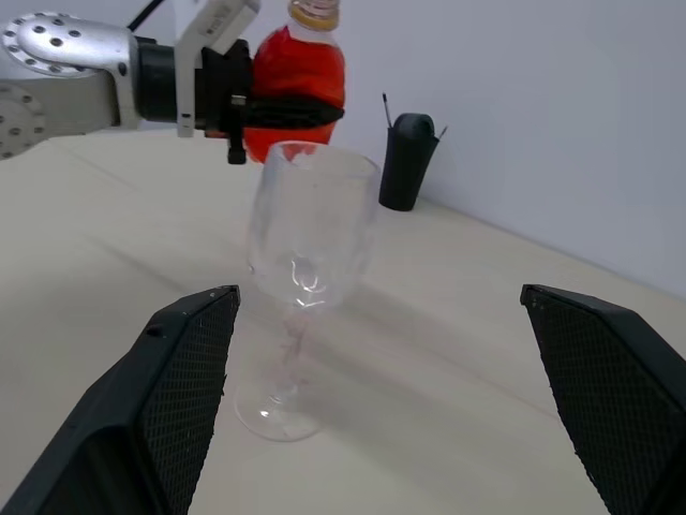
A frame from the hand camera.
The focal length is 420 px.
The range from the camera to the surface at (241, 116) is 28 cm.
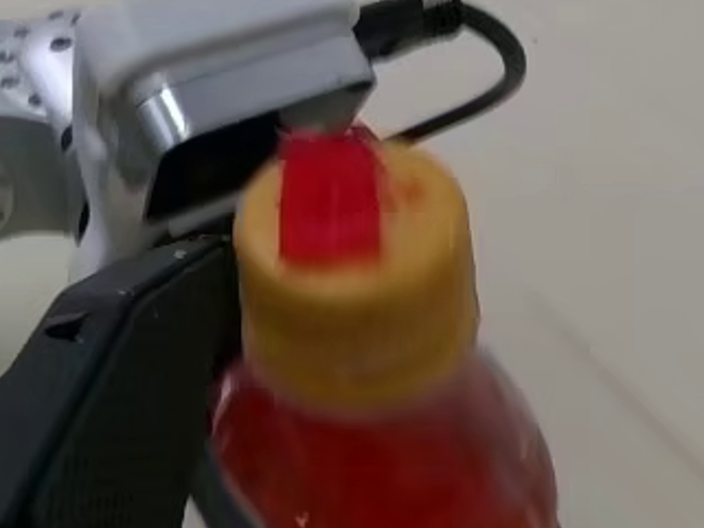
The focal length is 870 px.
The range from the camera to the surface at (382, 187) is 11 cm.
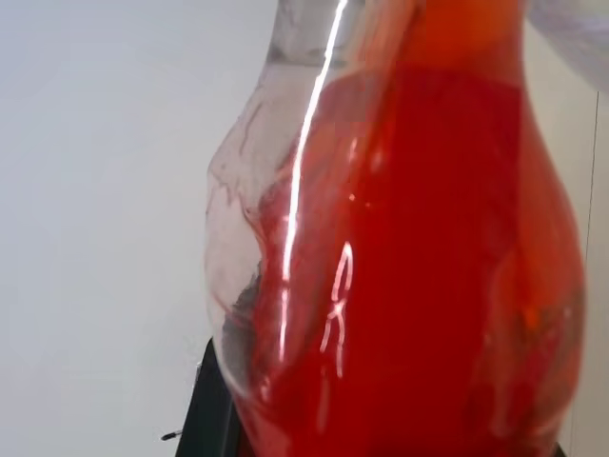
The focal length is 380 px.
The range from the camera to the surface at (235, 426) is 6 cm.
